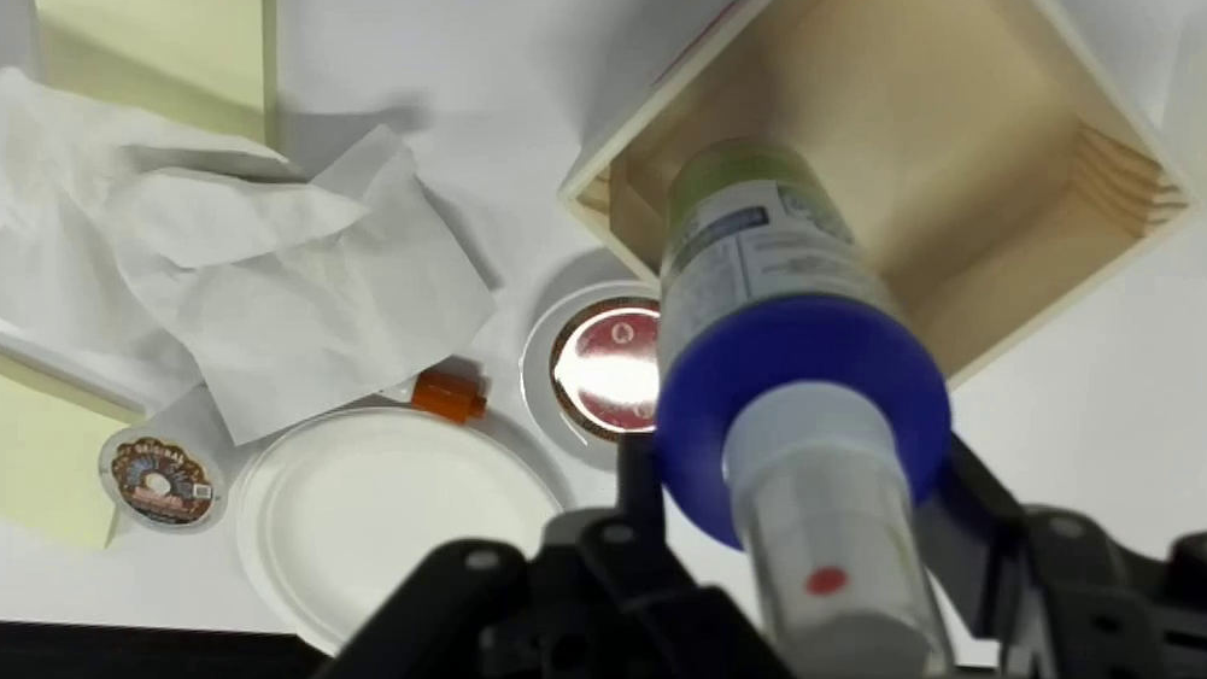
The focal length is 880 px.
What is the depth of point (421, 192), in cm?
32.8
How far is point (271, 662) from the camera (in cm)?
164.0
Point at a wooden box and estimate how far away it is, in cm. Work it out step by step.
Position in the image: (894, 57)
Endpoints: (734, 1), (997, 353)
Span in pixels = √((997 - 734)² + (353 - 1)²) = 439 px
Actual span ≈ 13.5 cm
Depth = focal length × actual span / span in pixels = 880 × 13.5 / 439 = 27.1 cm
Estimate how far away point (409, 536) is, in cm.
40.8
